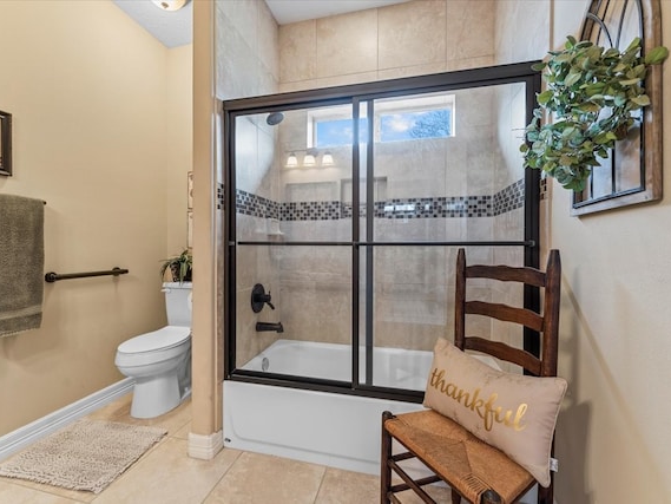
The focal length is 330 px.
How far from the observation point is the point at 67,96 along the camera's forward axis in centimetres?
204

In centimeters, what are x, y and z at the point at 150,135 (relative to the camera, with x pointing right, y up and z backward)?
(-152, 95, -266)

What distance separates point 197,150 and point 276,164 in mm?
738

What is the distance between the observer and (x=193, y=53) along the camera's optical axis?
5.61ft

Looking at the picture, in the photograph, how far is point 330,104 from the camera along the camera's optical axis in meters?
1.80

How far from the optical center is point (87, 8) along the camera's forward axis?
7.00 feet

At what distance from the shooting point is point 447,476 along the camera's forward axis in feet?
3.27

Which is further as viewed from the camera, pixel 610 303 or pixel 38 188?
pixel 38 188

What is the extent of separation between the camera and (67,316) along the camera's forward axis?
207 cm

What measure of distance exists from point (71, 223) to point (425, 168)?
93.4 inches

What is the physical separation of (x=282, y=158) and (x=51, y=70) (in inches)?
57.5

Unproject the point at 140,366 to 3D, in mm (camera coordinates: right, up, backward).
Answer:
(-1186, -697, -1976)

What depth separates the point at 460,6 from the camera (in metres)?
2.30

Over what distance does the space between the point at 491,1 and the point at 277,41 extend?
1.55m

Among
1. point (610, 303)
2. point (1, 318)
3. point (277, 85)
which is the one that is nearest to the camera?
point (610, 303)

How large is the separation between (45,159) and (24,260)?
0.62 meters

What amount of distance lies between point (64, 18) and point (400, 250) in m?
2.59

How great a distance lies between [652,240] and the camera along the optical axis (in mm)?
825

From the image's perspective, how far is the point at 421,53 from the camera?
2.39 meters

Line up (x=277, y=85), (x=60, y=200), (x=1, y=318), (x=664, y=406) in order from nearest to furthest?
1. (x=664, y=406)
2. (x=1, y=318)
3. (x=60, y=200)
4. (x=277, y=85)

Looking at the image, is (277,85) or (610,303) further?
(277,85)

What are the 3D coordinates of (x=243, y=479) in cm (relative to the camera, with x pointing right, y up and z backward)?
(-44, -110, -157)

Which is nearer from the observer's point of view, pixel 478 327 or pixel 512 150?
pixel 512 150
